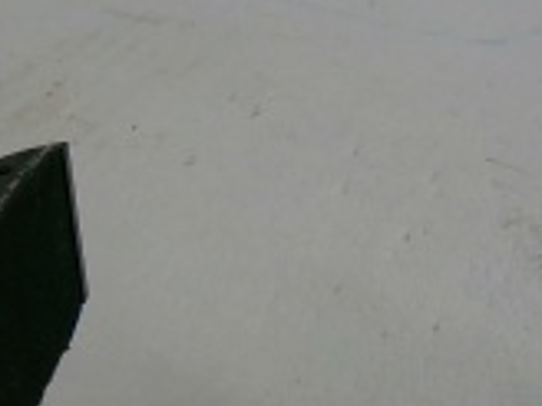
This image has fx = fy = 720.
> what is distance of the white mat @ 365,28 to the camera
Maybe 29.5 cm.
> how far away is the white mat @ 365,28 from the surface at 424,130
Straight line: 7.1 cm.
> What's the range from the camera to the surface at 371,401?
I'd say 17.1 cm.
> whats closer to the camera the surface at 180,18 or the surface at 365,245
Looks like the surface at 365,245.
